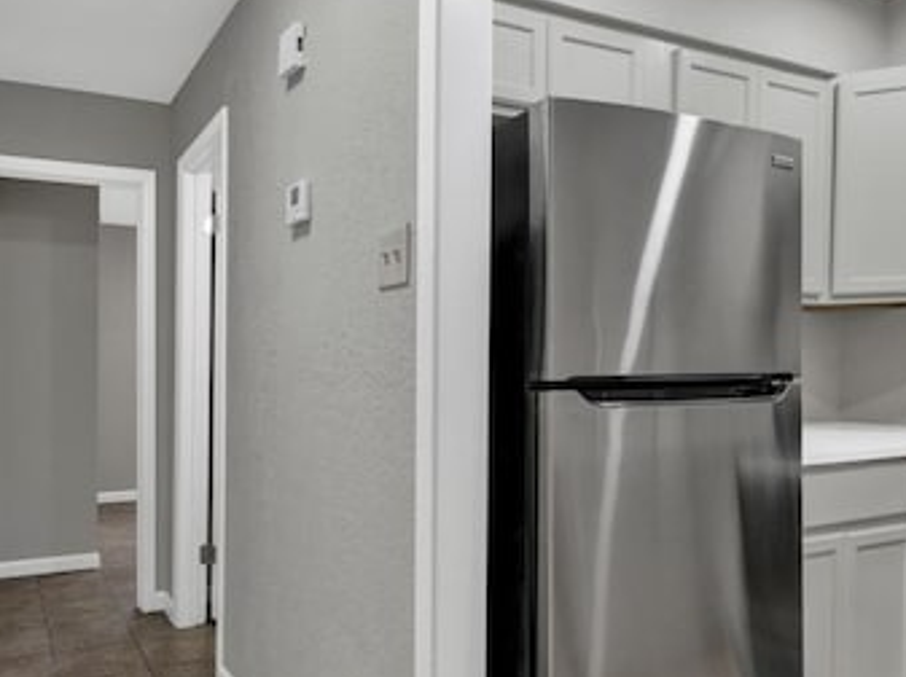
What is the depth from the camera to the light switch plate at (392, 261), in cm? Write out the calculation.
Edge pixels: (396, 228), (394, 290)
Physical size parallel to the image plane ≈ 13.0 cm
Size in the image = √((396 − 394)² + (290 − 228)²) = 62 px
Focal length ≈ 790 px
Depth = focal length × physical size ÷ size in the image = 790 × 13.0 ÷ 62 = 165.6 cm
